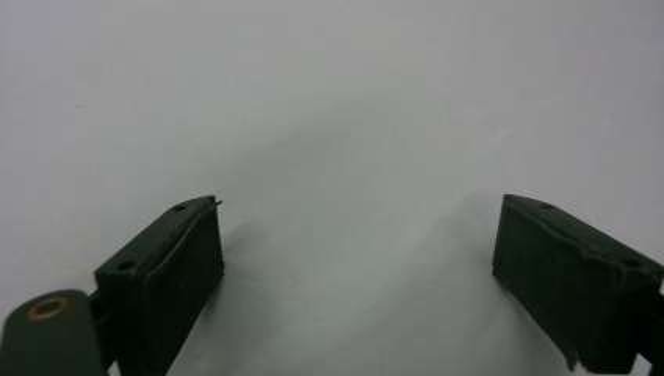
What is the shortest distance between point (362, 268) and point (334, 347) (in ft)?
0.076

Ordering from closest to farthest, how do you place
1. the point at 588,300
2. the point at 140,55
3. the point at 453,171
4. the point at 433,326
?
the point at 588,300
the point at 433,326
the point at 453,171
the point at 140,55

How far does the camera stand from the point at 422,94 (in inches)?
5.35

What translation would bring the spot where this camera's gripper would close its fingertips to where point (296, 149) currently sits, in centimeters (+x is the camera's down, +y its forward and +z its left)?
(-2.1, 0.8, 2.2)

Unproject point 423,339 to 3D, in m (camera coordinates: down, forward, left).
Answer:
(0.041, 0.093, -0.025)

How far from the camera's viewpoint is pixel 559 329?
0.064m

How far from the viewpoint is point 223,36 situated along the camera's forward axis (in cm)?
14.8

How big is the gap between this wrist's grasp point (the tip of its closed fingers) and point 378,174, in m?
0.014

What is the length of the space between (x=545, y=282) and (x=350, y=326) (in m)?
0.050

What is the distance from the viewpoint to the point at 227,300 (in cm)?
9.6

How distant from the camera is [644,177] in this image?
0.399 ft

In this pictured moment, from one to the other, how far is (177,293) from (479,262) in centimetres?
8.4

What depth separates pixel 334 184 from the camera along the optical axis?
11.5 centimetres

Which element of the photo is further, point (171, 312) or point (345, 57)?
point (345, 57)

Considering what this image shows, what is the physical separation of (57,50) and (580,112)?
0.709 ft

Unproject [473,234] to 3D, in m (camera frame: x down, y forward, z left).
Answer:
(0.015, 0.108, -0.045)

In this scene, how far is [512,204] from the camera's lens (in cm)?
7.9

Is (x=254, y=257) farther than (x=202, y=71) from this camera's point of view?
No

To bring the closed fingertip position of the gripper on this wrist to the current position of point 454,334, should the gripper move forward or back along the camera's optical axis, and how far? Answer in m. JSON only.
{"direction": "back", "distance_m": 0.020}

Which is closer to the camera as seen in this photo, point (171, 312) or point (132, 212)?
point (171, 312)

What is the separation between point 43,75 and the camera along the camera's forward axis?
134 millimetres

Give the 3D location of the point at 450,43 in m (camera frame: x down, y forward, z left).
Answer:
(-0.065, 0.152, -0.053)

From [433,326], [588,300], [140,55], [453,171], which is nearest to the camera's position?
[588,300]

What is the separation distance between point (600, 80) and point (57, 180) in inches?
8.41

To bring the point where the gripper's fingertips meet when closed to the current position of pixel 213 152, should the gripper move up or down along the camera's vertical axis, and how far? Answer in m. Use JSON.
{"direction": "up", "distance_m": 0.020}

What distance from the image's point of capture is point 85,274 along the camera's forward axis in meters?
0.097

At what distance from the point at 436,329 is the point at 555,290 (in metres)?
0.038
